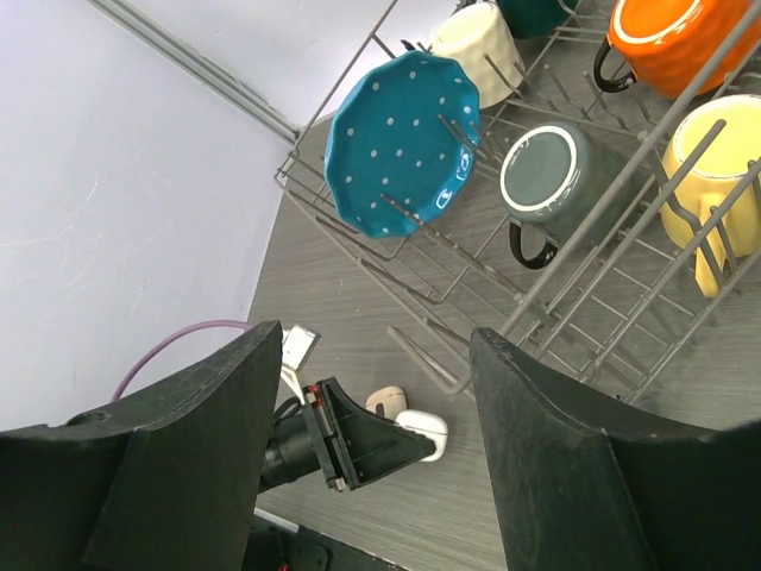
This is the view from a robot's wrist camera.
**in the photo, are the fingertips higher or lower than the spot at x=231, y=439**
higher

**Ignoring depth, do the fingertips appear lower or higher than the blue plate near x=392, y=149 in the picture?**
lower

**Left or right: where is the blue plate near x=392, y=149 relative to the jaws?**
right

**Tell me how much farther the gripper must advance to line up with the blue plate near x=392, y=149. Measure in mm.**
about 334 mm

